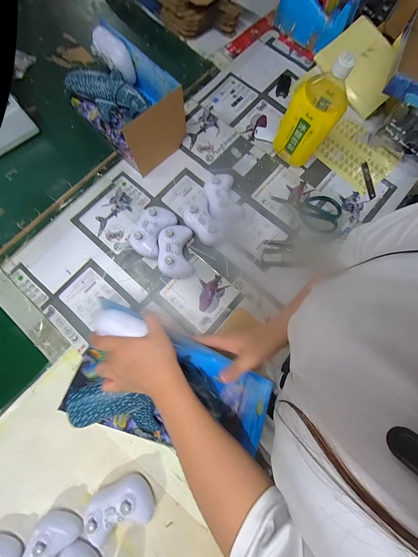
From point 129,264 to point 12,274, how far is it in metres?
0.259

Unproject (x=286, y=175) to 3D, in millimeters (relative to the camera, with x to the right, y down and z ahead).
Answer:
(189, -252, 535)

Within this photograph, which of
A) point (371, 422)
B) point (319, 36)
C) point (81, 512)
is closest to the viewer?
point (371, 422)

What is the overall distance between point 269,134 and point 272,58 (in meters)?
0.258

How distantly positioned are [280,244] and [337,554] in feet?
1.402

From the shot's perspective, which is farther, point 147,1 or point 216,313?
point 147,1

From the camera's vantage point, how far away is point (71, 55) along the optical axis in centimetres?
63.1

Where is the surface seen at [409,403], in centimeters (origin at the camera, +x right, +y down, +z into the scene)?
(12.6, 7.9, 13.8)

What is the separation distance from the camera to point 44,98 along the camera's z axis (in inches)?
23.20

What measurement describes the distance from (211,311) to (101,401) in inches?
9.61

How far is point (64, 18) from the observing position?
657mm

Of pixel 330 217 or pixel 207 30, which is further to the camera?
pixel 207 30

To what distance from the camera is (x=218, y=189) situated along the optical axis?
47.8cm

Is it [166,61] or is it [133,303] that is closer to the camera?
[133,303]

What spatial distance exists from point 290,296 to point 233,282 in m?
0.121

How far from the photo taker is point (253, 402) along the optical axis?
13.66 inches

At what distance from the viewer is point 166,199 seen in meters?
0.521

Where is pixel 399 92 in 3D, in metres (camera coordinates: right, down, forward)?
(0.368, -0.360, 0.425)

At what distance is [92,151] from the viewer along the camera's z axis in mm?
554

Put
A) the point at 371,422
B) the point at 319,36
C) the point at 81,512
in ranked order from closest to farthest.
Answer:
the point at 371,422, the point at 81,512, the point at 319,36

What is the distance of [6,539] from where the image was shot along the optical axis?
38.2 centimetres

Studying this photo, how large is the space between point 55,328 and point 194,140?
21.40 inches

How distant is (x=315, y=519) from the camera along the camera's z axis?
0.496 feet
